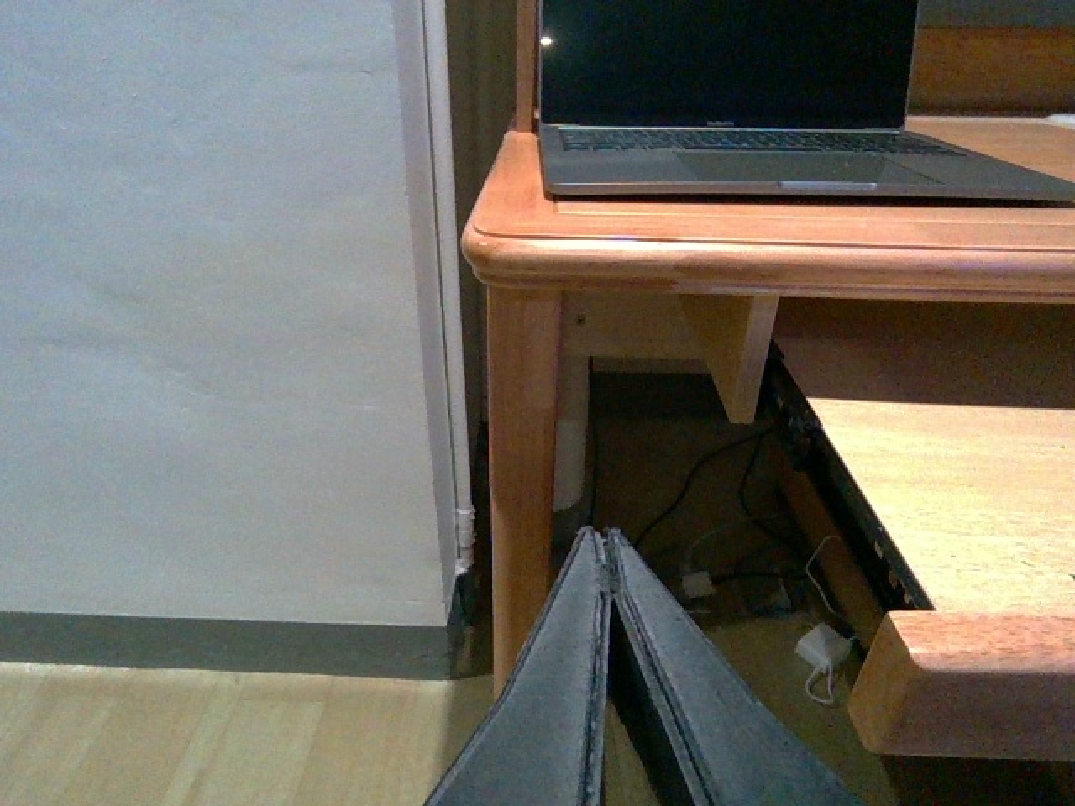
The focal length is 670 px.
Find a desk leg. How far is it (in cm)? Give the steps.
Pixel: (523, 455)
Edge pixels: (491, 491), (553, 491)
Apparent size = 553 − 491 = 62 px
Real size ≈ 3.8 cm
Distance from the camera = focal length × real size ÷ apparent size = 670 × 3.8 ÷ 62 = 41.1 cm
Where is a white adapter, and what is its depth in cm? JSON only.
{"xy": [823, 650], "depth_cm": 99.8}
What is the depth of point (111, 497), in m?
0.78
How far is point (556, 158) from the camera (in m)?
0.42
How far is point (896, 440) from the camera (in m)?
0.30
